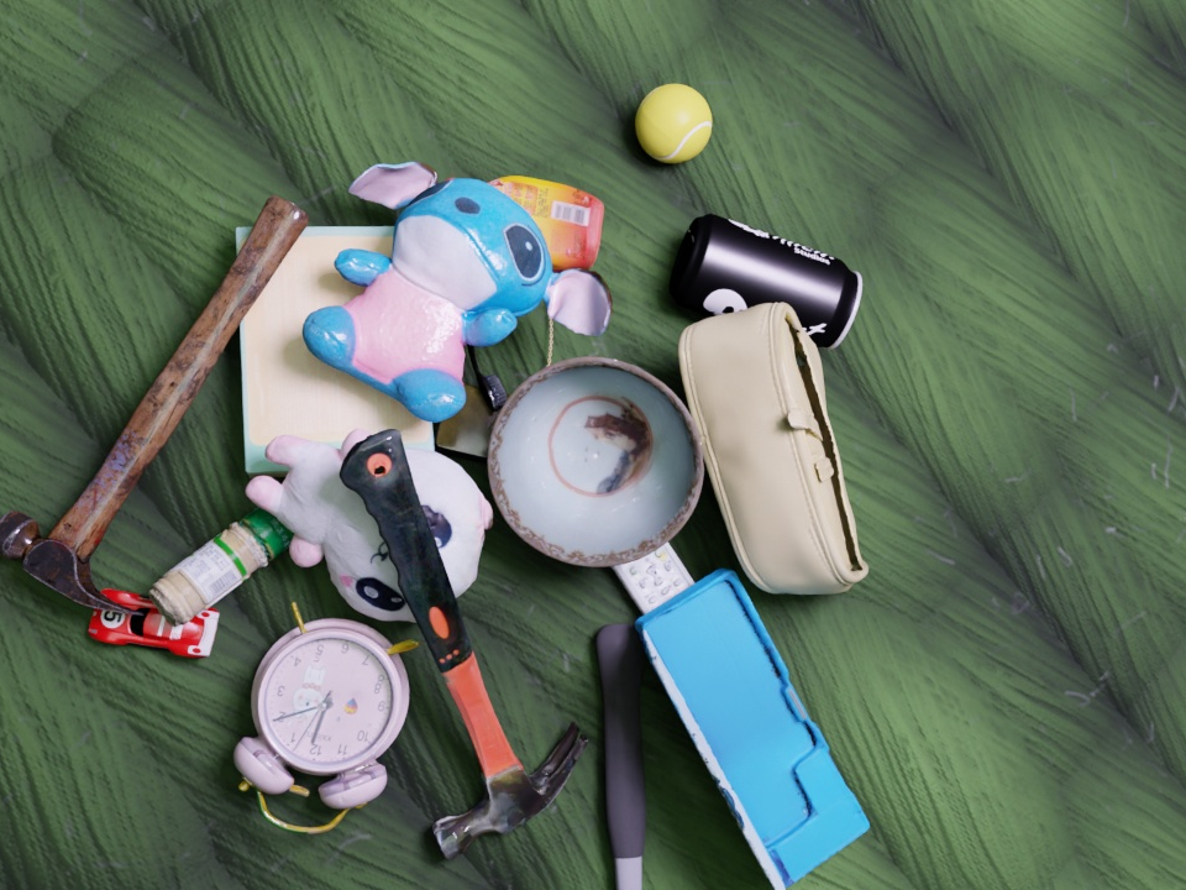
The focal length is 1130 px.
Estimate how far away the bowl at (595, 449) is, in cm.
87.7
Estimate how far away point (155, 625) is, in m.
0.828
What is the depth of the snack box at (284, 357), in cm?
88.8
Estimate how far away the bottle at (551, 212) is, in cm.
93.3
